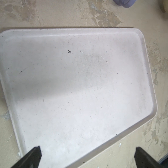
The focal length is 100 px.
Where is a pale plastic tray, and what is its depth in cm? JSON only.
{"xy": [74, 92], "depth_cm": 22.2}
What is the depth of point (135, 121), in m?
0.296
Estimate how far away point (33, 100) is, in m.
0.187
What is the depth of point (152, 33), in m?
0.366
